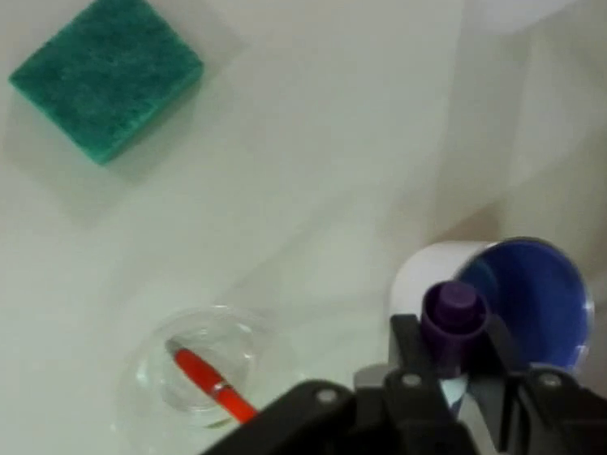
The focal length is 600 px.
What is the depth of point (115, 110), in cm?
31.9
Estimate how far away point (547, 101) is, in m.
0.422
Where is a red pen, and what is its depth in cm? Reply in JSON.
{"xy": [203, 374], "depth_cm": 32.7}
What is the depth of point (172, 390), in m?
0.363
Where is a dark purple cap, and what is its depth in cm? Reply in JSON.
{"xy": [455, 317], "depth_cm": 15.1}
